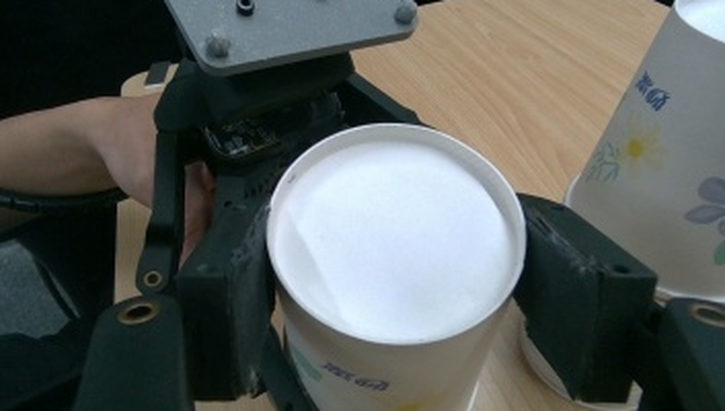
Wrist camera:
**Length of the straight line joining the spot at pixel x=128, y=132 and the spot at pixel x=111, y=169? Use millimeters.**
about 21 millimeters

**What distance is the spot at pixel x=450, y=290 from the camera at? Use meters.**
about 0.078 meters

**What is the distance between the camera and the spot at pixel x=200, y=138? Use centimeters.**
about 15.6 centimeters

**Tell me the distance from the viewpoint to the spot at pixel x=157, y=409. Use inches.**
about 1.9 inches

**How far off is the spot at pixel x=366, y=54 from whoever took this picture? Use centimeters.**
about 47.7 centimeters

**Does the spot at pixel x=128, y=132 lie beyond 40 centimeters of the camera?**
no

